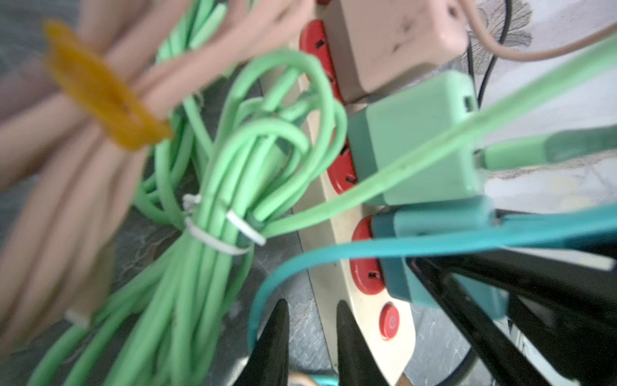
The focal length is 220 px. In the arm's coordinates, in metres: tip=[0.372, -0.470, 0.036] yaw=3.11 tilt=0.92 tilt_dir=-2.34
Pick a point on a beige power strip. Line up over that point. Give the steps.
Beige power strip: at (333, 283)
Spot straight below the gripper: (291, 302)
Gap right in the image ≈ 0.014 m
Gap up in the image ≈ 0.009 m
Image right, in the arm's axes = (cos(yaw), sin(yaw)) = (cos(3.11), sin(3.11)) = (-1.000, 0.032)
Image up, in the arm's axes = (-sin(yaw), cos(yaw)) = (-0.032, -1.000)
Move = gap right · image right + gap up · image up = 0.014 · (-1.000, 0.032) + 0.009 · (-0.032, -1.000) = (-0.014, -0.009) m
Goal = tip + move = (0.372, -0.470) + (-0.014, -0.009) = (0.358, -0.479) m
Length of the move = √((-0.014)² + (-0.009)²) = 0.017 m
Lined up before the move (within 0.02 m)? 0.017 < 0.02, so yes
